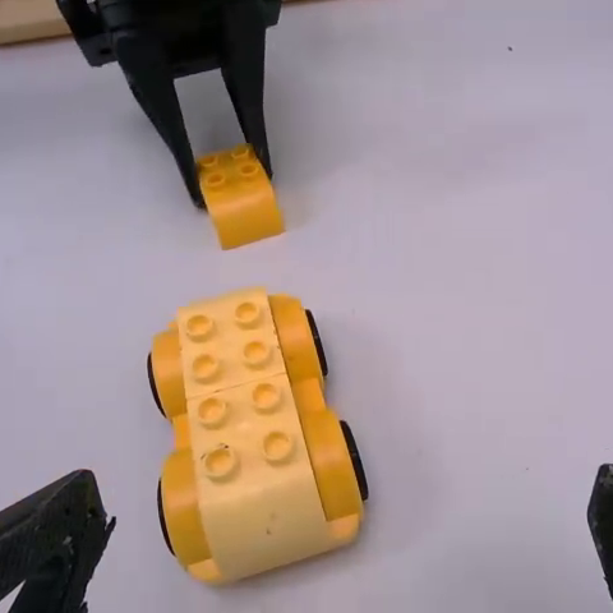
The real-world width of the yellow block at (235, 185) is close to 3.1 centimetres.
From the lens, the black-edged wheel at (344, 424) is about 16.1 centimetres away.
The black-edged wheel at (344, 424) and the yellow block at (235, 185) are 13.4 centimetres apart.
